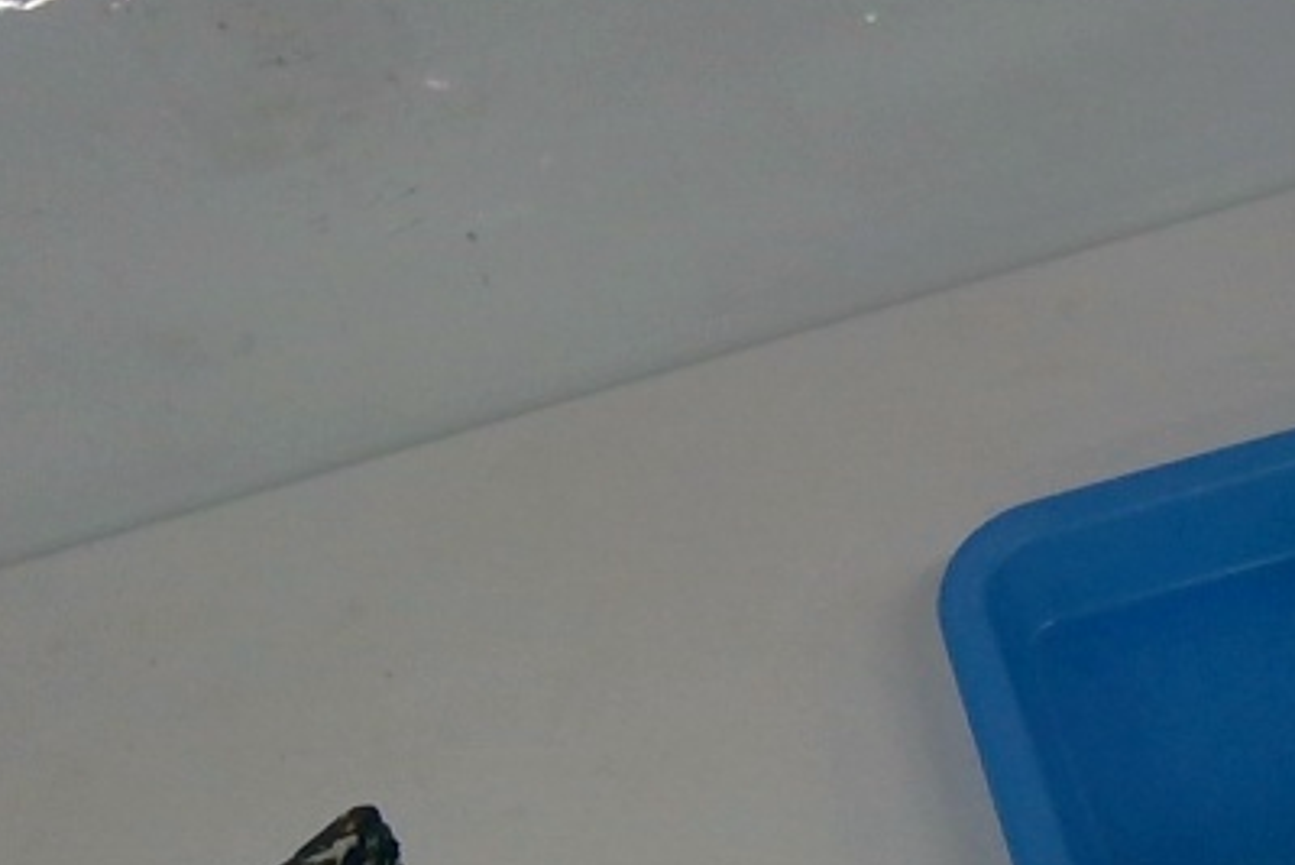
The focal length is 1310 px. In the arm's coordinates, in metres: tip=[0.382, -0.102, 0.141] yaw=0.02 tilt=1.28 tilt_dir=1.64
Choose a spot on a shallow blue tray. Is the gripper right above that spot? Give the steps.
Shallow blue tray: pixel (1244, 717)
Spot straight below the gripper: below the picture
Offset right in the picture ≈ 0.067 m
Offset up in the picture ≈ 0.158 m
Picture right, in the arm's axes = (cos(yaw), sin(yaw)) = (cos(0.02), sin(0.02)) = (1.000, 0.020)
Picture up, in the arm's axes = (-sin(yaw), cos(yaw)) = (-0.020, 1.000)
Move = offset right * picture right + offset up * picture up = 0.067 * (1.000, 0.020) + 0.158 * (-0.020, 1.000) = (0.064, 0.159) m
Goal = tip + move = (0.382, -0.102) + (0.064, 0.159) = (0.446, 0.057) m
Distance to move = sqrt(0.064^2 + 0.159^2) = 0.171 m
Lined up (within 0.02 m)? 0.171 >= 0.02, so no
